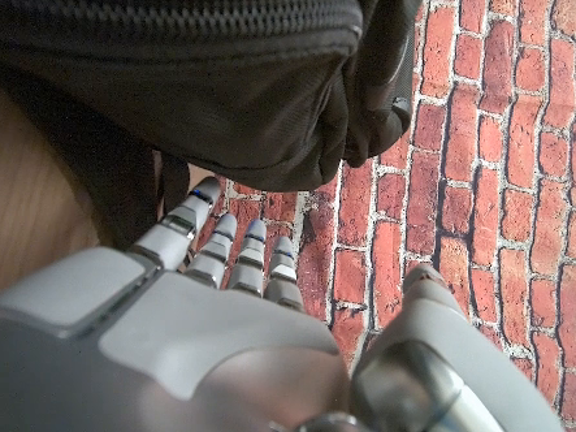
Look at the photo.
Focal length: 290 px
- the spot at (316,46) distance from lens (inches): 2.6
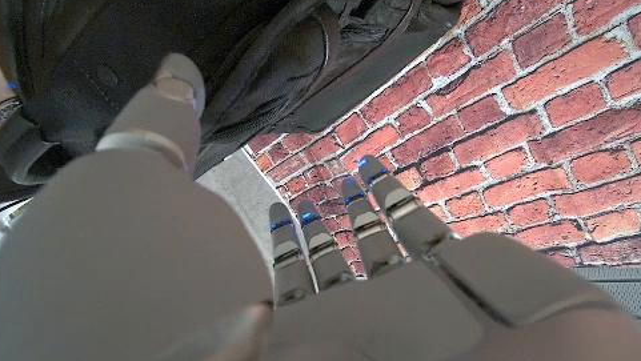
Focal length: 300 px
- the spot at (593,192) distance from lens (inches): 25.8
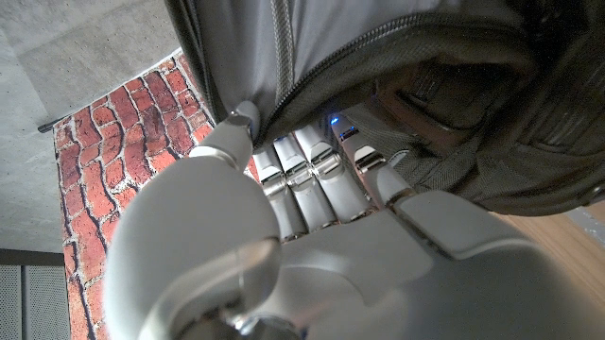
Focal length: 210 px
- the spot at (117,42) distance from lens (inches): 28.5
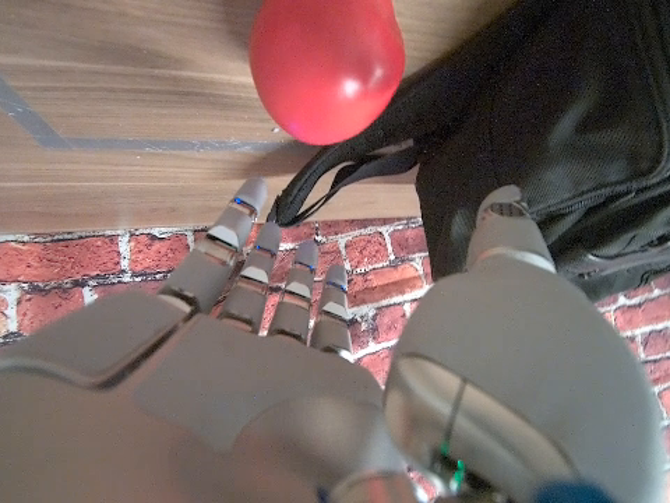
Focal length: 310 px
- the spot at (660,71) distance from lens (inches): 5.1
